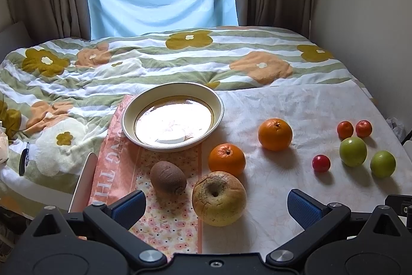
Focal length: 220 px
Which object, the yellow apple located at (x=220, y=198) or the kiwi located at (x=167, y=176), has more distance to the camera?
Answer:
kiwi
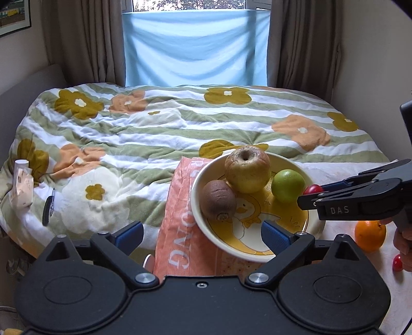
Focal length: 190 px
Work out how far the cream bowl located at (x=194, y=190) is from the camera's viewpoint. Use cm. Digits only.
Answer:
26.7
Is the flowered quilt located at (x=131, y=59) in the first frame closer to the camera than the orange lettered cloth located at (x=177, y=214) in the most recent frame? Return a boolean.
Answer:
False
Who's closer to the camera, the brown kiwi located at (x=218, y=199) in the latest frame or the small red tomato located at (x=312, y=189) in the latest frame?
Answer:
small red tomato
